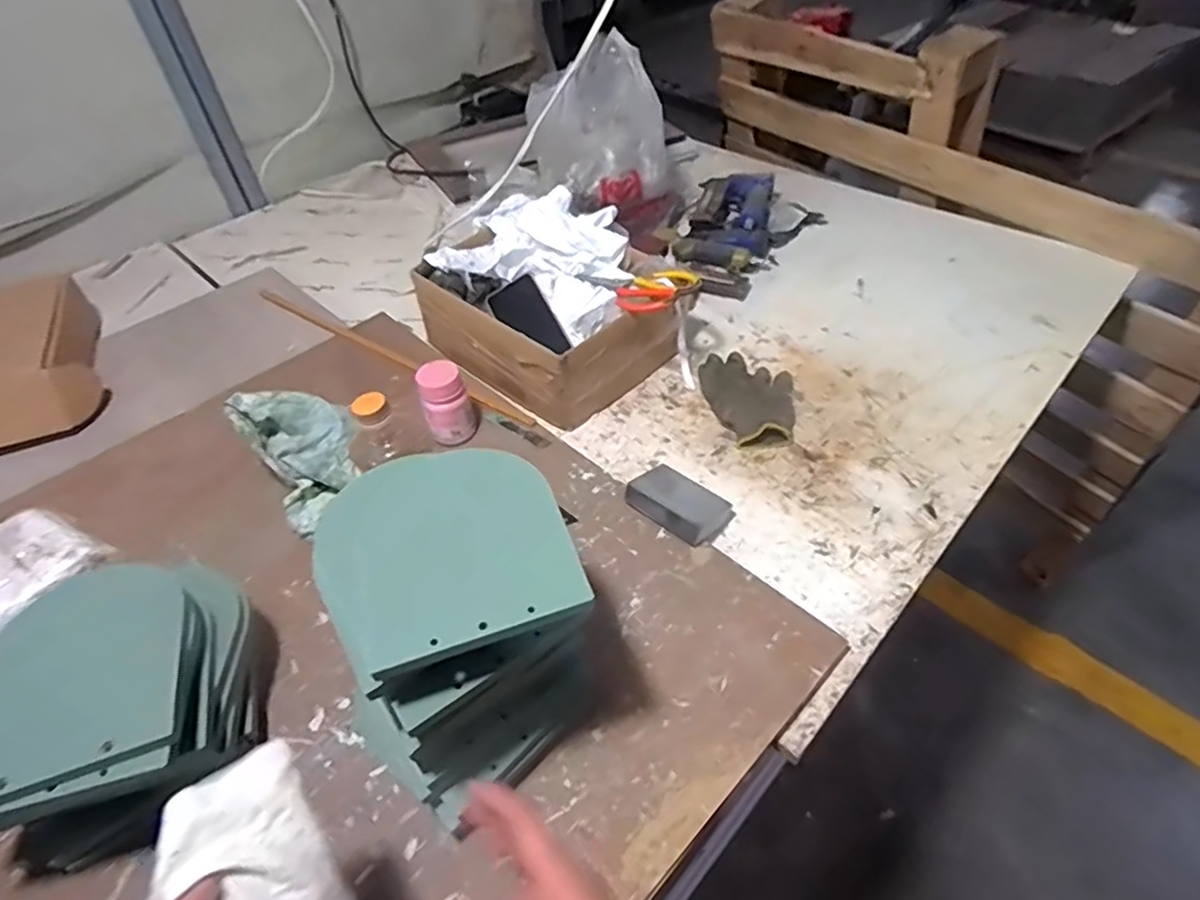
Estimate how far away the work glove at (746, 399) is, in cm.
84.6
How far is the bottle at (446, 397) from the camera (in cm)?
78.7
